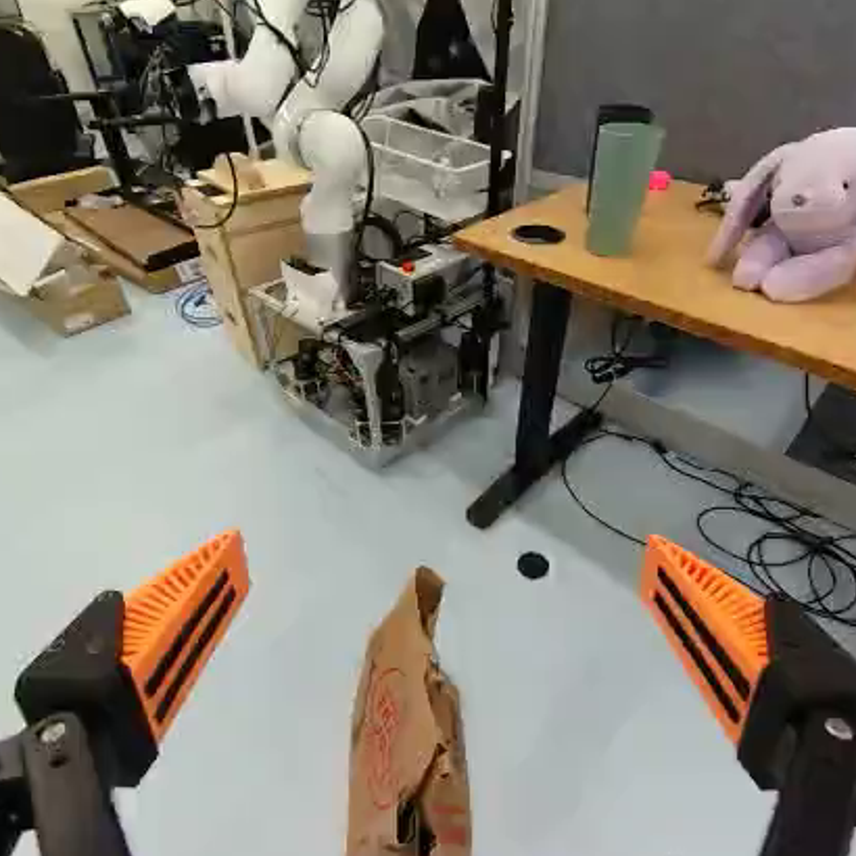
Q1. Which side edge of the frame is the soft lilac plush toy farthest from: right or left? Return JSON.
A1. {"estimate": "left"}

Q2. Which of the two gets the larger horizontal pixel coordinate, the green cup or the soft lilac plush toy? Return JSON.
A2. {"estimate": "the soft lilac plush toy"}

Q3. Want the green cup closer to the image centre? Push it from which side, right or left? Return JSON.
A3. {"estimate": "right"}

